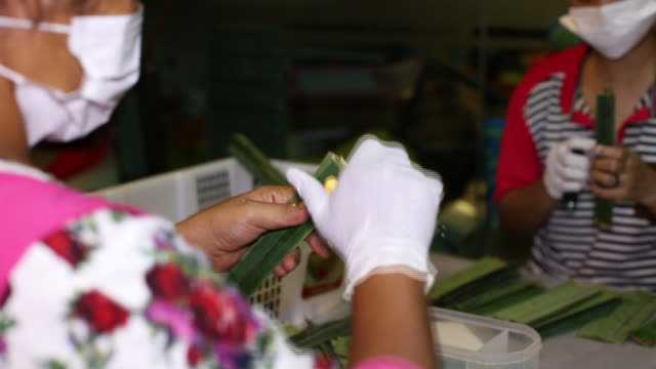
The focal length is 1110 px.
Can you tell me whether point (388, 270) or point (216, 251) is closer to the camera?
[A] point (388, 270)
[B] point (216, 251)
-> [A]
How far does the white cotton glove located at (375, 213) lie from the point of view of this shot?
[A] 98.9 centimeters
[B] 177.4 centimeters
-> [A]
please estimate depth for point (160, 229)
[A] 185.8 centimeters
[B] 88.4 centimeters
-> [B]
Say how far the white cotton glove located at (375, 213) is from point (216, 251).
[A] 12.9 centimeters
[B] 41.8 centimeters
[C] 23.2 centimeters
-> [C]
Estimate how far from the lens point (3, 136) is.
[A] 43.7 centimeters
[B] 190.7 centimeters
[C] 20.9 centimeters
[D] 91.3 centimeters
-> [D]
